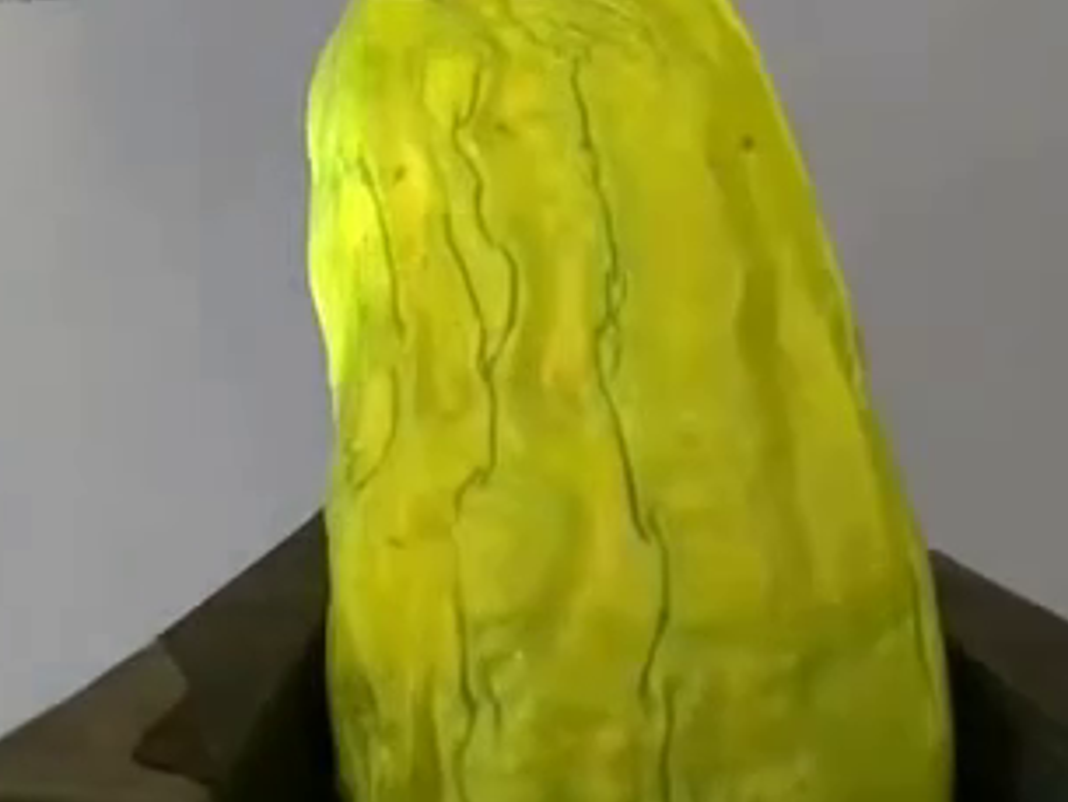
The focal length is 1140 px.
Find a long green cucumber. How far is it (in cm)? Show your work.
Pixel: (625, 411)
Edge pixels: (330, 462), (880, 437)
Apparent span = √((880 − 330)² + (462 − 437)²) = 551 px
Physical span ≈ 3.7 cm
Distance from the camera = focal length × physical span / apparent span = 1140 × 3.7 / 551 = 7.7 cm
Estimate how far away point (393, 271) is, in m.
0.08
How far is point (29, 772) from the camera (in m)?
0.06
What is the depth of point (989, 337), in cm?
23.0
